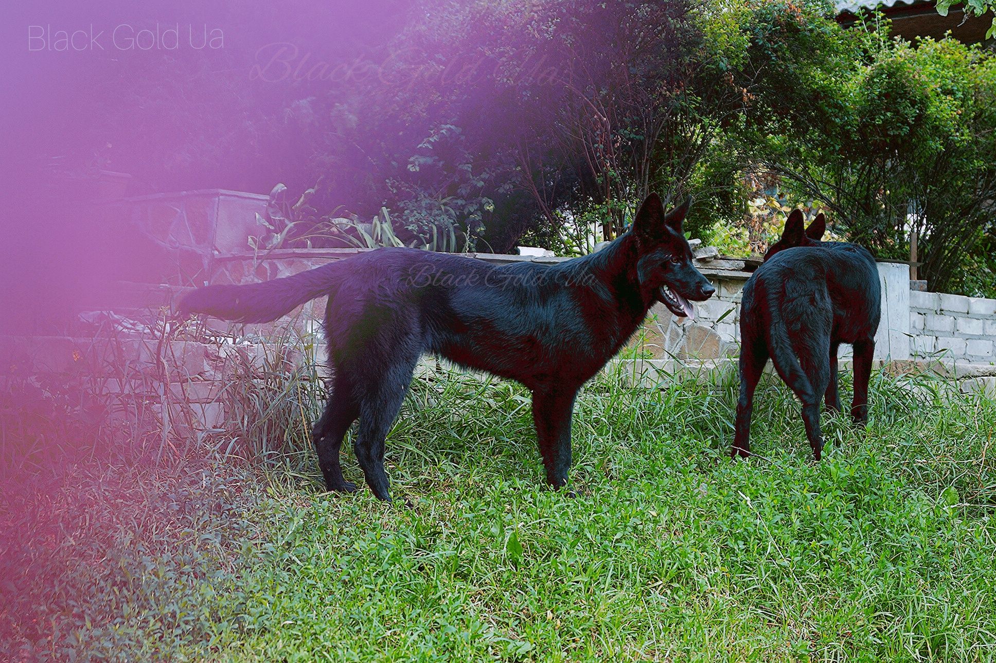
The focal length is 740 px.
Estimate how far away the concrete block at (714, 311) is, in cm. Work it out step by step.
Edge pixels: (695, 306), (738, 305)
Real size: about 34.2 cm
Apparent size = sqrt((738 - 695)^2 + (306 - 305)^2) = 43 px
Distance = focal length * real size / apparent size = 740 * 34.2 / 43 = 588.6 cm
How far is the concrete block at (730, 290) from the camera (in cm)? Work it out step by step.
Edge pixels: (712, 280), (746, 280)
Real size: about 27.2 cm
Apparent size = 746 - 712 = 34 px
Distance = focal length * real size / apparent size = 740 * 27.2 / 34 = 592.0 cm
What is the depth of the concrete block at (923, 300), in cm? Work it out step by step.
Edge pixels: (910, 299), (940, 302)
Real size: about 28.8 cm
Apparent size = sqrt((940 - 910)^2 + (302 - 299)^2) = 30 px
Distance = focal length * real size / apparent size = 740 * 28.8 / 30 = 710.4 cm
